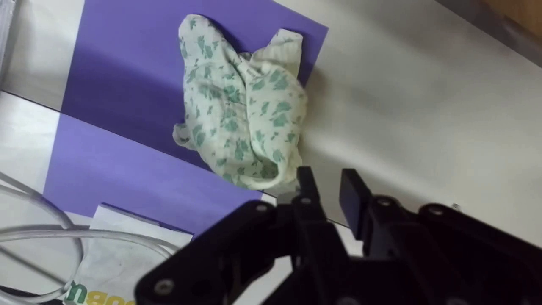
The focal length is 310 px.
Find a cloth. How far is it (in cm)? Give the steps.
Location: (245, 96)
Edge pixels: (184, 99), (305, 106)
Size in the image = sqrt((305 - 184)^2 + (106 - 99)^2) = 121 px
True size ≈ 13.4 cm
Depth = focal length * true size / size in the image = 310 * 13.4 / 121 = 34.3 cm
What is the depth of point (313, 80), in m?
0.390
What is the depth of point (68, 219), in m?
0.401
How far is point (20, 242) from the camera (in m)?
0.402
